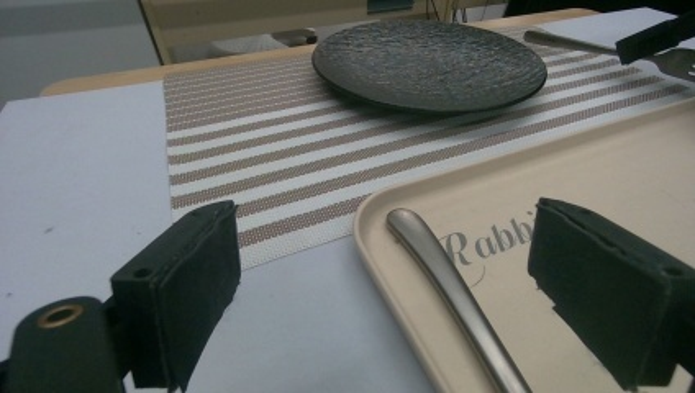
What's the depth to the beige tray at column 492, row 189? Measure in mm. -> 219 millimetres
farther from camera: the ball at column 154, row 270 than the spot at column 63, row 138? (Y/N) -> not visible
Say the depth of the spot at column 599, row 146. Measure in mm. -> 253 millimetres
